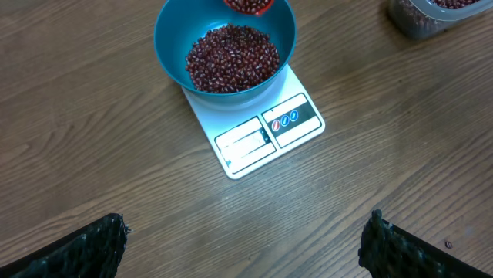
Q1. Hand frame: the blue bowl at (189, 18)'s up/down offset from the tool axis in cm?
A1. up by 7.1 cm

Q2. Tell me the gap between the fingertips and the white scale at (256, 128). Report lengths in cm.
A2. about 25.4 cm

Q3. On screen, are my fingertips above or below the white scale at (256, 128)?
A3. below

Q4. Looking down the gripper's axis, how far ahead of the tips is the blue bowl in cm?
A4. about 30.2 cm

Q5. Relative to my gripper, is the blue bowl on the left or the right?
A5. left

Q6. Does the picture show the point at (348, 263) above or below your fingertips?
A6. below

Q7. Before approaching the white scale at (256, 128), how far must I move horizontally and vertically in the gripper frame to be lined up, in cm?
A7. right by 1.2 cm / down by 6.6 cm

